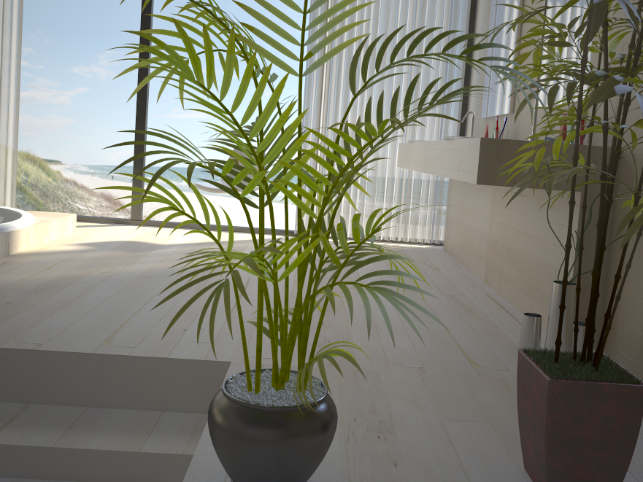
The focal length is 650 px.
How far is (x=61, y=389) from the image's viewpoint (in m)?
2.07

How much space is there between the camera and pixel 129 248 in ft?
13.1

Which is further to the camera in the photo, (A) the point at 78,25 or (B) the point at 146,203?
(B) the point at 146,203

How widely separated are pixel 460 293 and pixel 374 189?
1.69 metres

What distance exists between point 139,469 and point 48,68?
13.6 meters

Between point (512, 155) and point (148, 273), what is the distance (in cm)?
190

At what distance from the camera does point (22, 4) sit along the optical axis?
4.67 metres

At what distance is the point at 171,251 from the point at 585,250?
2472mm

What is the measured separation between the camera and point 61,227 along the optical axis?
13.8 feet

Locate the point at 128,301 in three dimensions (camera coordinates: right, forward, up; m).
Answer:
(-0.80, 2.72, -0.25)

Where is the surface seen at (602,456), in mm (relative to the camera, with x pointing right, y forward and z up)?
(567, 1321, -435)

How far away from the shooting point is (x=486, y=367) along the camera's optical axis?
219 cm

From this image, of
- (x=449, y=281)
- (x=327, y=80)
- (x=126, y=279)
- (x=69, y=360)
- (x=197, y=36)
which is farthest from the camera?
(x=197, y=36)

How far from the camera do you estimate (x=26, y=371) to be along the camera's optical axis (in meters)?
2.07

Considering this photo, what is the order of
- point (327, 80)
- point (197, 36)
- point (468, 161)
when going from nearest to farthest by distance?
point (468, 161) < point (327, 80) < point (197, 36)

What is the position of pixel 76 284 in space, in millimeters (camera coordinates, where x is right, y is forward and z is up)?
(-1103, 2968, -192)

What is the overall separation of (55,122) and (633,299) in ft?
45.0

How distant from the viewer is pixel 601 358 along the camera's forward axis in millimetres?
1332

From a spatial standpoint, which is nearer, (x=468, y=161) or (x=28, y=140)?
(x=468, y=161)

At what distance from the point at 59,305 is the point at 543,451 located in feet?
6.38

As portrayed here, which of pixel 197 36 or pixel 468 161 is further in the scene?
pixel 197 36

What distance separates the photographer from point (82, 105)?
46.0 feet

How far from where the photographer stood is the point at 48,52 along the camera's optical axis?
13.5 m
